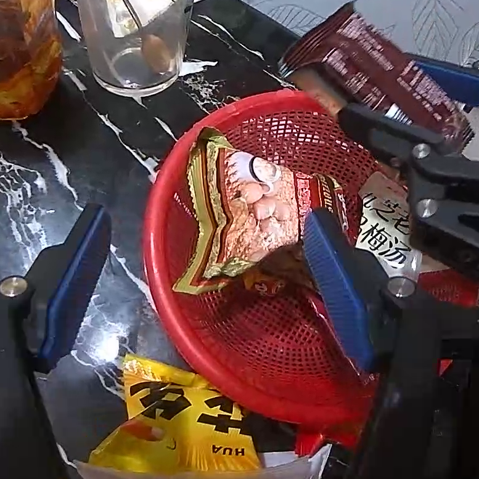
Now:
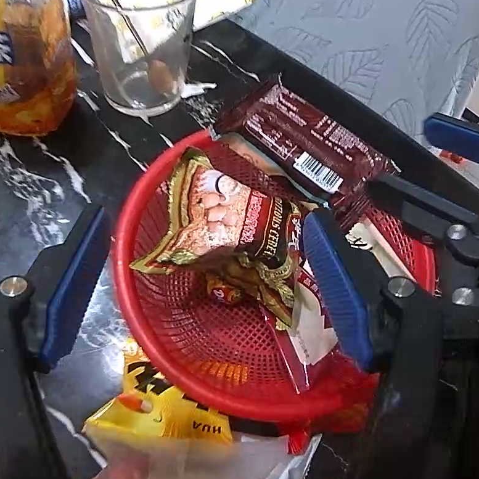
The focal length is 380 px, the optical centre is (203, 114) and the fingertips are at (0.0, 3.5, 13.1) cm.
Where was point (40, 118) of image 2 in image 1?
[20, 99]
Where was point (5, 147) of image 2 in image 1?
out of view
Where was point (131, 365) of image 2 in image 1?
[134, 386]
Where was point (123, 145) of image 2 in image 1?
[114, 129]
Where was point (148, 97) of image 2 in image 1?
[141, 76]
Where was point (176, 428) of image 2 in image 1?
[193, 453]
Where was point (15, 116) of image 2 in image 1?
out of view
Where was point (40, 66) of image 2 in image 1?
[20, 40]
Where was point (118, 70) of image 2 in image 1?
[108, 46]
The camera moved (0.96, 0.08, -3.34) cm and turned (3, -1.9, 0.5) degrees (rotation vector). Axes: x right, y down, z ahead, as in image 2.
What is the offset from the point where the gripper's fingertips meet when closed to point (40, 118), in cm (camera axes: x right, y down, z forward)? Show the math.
In image 1: (20, 99)
Lens distortion: too large to triangulate
Estimated depth ≈ 27.0 cm
Right of the camera ≈ -12.4 cm
Down from the camera ≈ 0.3 cm
Offset = (right, down, depth) − fingertips = (-12.4, 0.3, 27.0) − (0.0, 3.5, 13.1) = (-12.4, -3.2, 13.9) cm
Would the fingertips close on that exact spot? no
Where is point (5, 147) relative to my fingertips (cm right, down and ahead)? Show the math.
In image 1: out of view, so can't triangulate
Estimated depth ≈ 28.2 cm
Right of the camera ≈ -16.4 cm
Down from the camera ≈ 2.7 cm
Offset = (right, down, depth) − fingertips = (-16.4, 2.7, 28.2) − (0.0, 3.5, 13.1) = (-16.4, -0.8, 15.1) cm
Would the fingertips close on that exact spot? no
